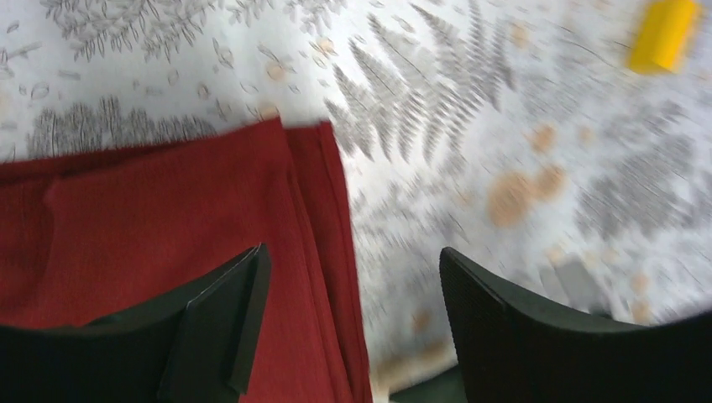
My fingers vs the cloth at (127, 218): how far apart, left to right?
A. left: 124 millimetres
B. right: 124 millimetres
A.
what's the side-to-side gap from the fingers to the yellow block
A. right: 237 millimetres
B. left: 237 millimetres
A.
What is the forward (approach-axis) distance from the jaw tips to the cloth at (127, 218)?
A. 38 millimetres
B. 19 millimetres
A.
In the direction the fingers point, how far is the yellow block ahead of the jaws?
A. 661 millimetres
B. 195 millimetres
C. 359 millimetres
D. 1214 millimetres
B.
